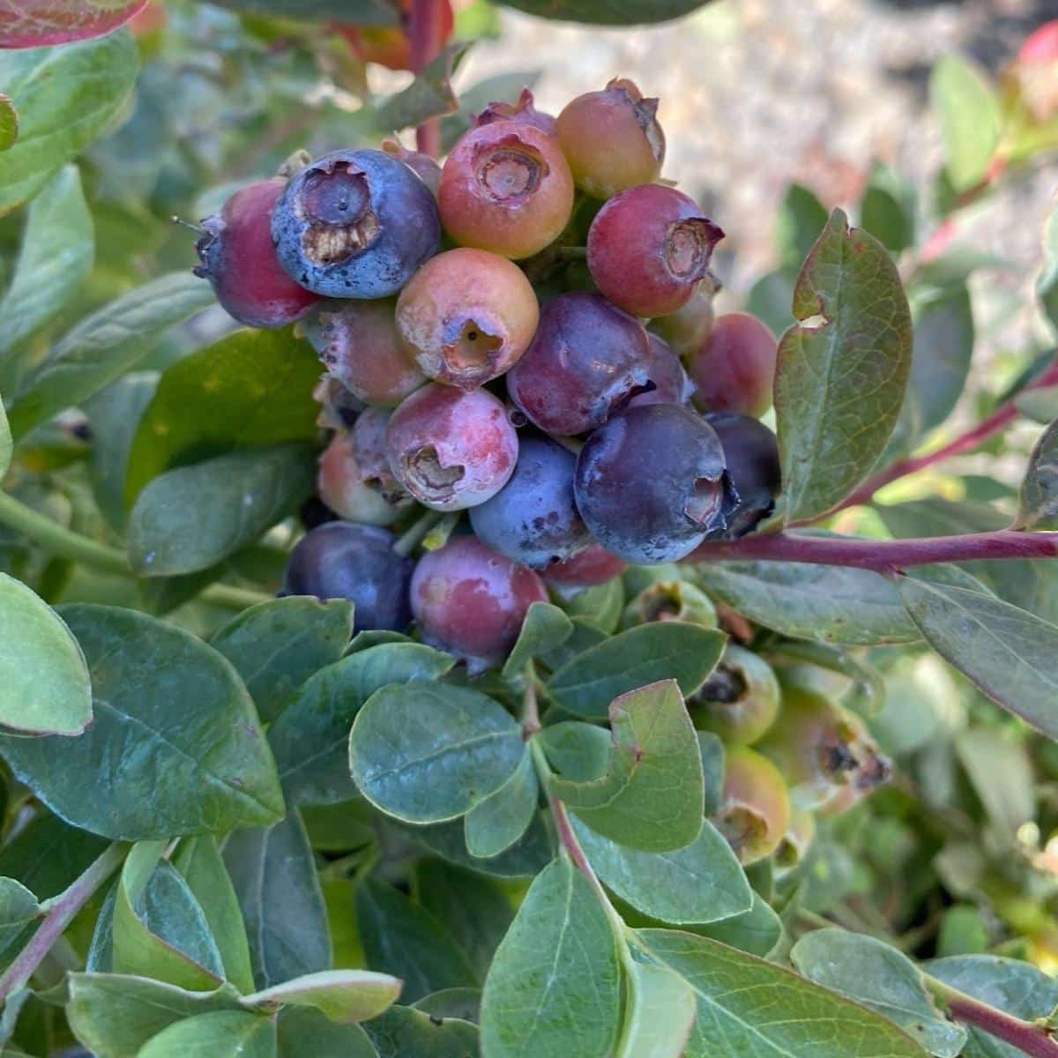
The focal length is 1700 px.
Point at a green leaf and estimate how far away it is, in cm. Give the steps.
Location: (840, 368)
Edge pixels: (816, 517), (861, 228)
Size in the image = √((861 - 816)² + (517 - 228)²) = 292 px
Physical size ≈ 2.7 cm
Depth = focal length × physical size / size in the image = 1700 × 2.7 / 292 = 15.7 cm
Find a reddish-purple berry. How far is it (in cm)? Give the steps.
Location: (451, 446)
Edge pixels: (386, 428), (514, 464)
Size in the image = √((514 - 386)² + (464 - 428)²) = 133 px
Physical size ≈ 1.2 cm
Depth = focal length × physical size / size in the image = 1700 × 1.2 / 133 = 15.3 cm
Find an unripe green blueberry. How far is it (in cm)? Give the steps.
Location: (466, 316)
Edge pixels: (407, 353), (528, 280)
Size in the image = √((528 - 407)² + (353 - 280)²) = 141 px
Physical size ≈ 1.2 cm
Depth = focal length × physical size / size in the image = 1700 × 1.2 / 141 = 14.5 cm
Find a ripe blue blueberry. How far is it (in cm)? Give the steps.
Location: (354, 224)
Edge pixels: (274, 239), (435, 210)
Size in the image = √((435 - 274)² + (239 - 210)²) = 164 px
Physical size ≈ 1.4 cm
Depth = focal length × physical size / size in the image = 1700 × 1.4 / 164 = 14.5 cm
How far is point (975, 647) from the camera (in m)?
0.152
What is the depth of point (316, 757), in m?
0.161
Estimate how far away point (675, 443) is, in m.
0.147
